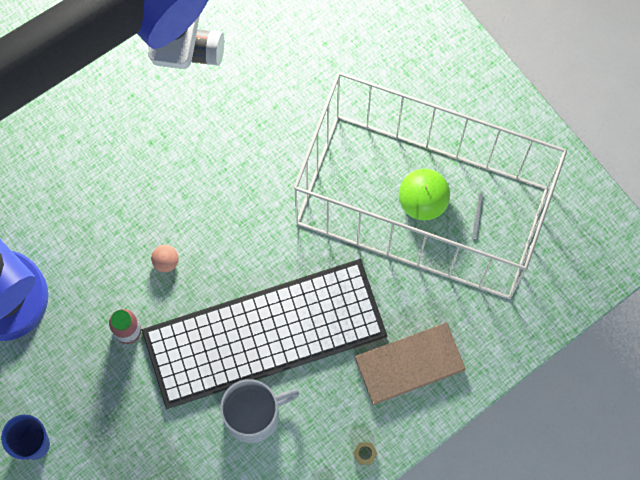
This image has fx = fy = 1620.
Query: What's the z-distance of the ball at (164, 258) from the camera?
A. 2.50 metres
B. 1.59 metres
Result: A.
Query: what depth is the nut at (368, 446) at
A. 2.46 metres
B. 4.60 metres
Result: A.
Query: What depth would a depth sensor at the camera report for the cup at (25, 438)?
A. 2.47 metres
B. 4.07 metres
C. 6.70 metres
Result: A.
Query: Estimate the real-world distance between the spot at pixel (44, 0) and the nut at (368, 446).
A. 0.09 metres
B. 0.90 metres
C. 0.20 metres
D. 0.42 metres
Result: B.
